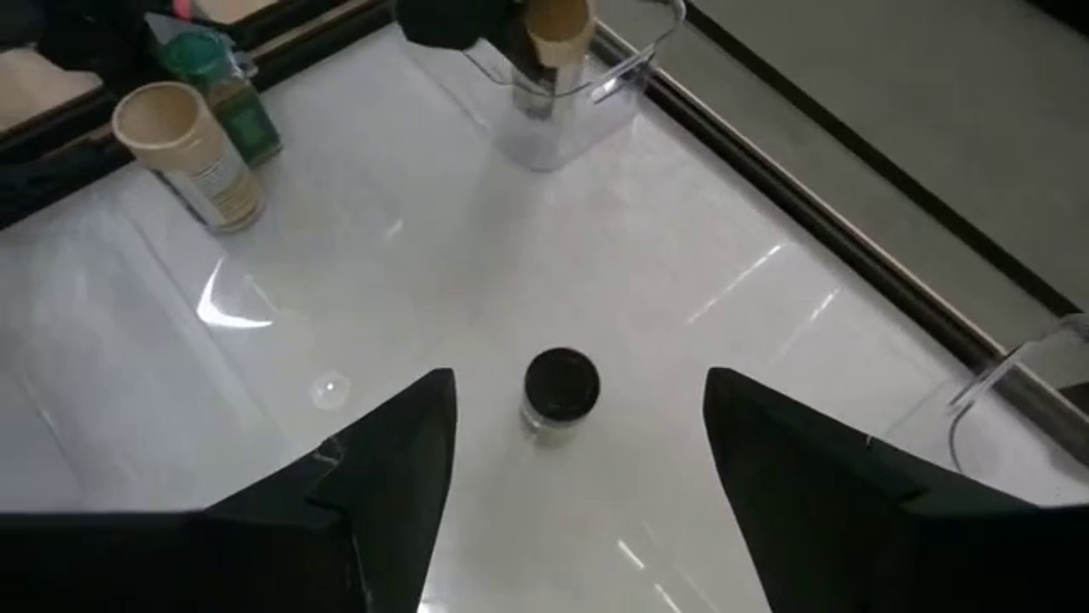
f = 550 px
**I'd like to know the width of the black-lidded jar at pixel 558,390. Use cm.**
4.2

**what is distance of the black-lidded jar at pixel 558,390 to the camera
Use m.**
0.320

